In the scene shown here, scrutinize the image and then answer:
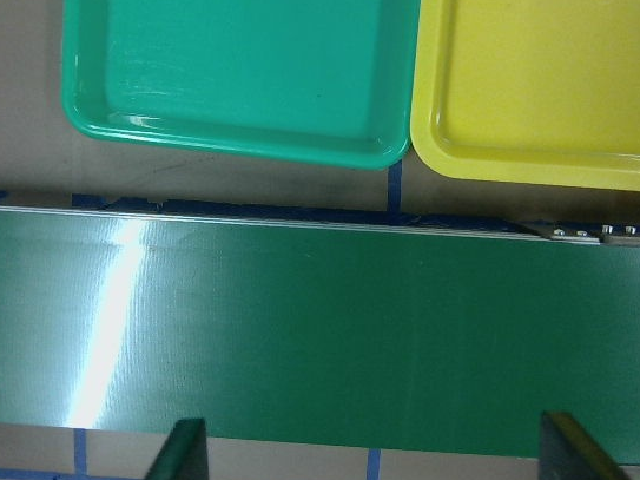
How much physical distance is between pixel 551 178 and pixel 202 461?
1.030ft

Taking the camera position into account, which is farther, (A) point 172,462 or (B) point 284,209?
(B) point 284,209

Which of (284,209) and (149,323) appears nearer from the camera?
(149,323)

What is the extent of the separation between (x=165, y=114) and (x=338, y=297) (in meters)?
0.190

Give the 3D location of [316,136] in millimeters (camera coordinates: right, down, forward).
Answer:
(-3, -77, 404)

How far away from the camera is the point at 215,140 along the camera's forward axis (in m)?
0.388

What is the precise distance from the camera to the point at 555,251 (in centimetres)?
34.1

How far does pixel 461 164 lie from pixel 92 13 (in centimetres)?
28.0

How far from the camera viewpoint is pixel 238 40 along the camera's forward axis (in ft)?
1.299

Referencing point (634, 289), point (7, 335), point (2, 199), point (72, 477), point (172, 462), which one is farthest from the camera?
point (72, 477)

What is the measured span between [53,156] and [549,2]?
0.382m

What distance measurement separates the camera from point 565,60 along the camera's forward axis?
1.267 ft

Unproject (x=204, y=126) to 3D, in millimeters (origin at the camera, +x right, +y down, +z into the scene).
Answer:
(-85, -83, 402)

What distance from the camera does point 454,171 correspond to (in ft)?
1.231

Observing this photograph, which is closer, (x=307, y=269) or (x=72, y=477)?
(x=307, y=269)

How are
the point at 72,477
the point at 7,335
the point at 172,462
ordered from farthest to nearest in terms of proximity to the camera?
1. the point at 72,477
2. the point at 7,335
3. the point at 172,462

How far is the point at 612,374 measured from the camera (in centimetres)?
35.2

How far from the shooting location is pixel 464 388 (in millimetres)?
359

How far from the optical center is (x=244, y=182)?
1.368 feet

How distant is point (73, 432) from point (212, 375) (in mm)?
180

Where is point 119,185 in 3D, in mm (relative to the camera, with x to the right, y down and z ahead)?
(-154, -42, 423)

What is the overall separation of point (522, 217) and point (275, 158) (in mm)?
190

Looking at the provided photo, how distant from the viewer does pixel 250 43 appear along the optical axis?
0.396 metres
